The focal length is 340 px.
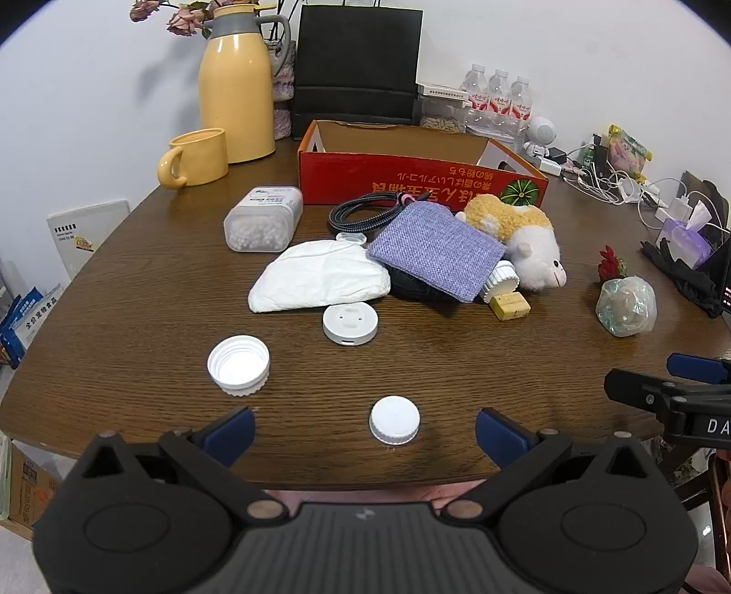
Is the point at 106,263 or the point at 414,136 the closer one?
the point at 106,263

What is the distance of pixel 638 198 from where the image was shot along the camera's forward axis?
64.2cm

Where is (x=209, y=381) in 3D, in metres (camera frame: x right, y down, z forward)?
(-0.105, 0.034, 0.210)

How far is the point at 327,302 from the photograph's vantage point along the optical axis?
0.25 meters

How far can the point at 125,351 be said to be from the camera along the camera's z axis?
0.722ft

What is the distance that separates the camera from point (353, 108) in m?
0.61

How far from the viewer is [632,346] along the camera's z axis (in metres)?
0.26

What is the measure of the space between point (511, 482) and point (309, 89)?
754mm

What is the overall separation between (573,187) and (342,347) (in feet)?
2.32

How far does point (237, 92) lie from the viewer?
0.43 metres

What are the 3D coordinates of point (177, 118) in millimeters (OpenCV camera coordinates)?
(-487, -549, 650)

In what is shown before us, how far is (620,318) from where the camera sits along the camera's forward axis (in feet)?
0.84

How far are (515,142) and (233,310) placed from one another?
82.1 centimetres

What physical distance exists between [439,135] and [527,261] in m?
0.39

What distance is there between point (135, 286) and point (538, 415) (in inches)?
14.39

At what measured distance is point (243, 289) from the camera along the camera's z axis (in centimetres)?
27.8

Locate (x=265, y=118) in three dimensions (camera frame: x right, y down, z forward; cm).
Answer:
(-18.0, -38.0, 50.5)

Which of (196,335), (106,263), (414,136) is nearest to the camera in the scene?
(196,335)

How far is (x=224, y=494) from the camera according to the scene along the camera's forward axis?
62 mm

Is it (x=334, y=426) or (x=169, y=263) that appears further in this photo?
(x=169, y=263)

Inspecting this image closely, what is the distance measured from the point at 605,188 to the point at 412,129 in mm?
565

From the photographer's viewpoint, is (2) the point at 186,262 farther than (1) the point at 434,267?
Yes

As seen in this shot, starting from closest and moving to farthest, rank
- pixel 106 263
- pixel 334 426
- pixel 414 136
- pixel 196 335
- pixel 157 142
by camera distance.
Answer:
pixel 334 426 < pixel 196 335 < pixel 106 263 < pixel 414 136 < pixel 157 142
